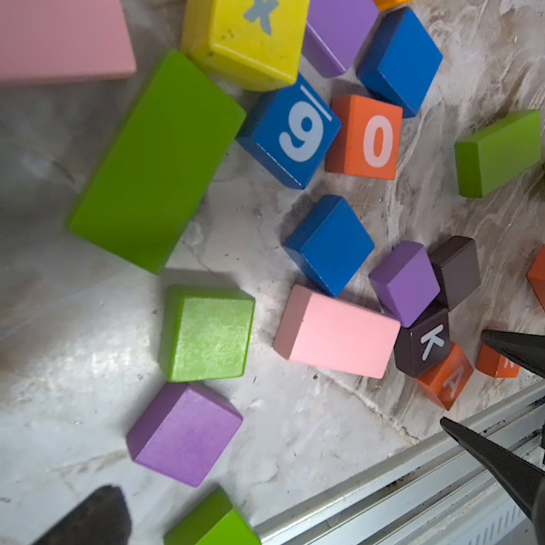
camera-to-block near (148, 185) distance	5.0 inches
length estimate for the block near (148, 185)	2.3 inches
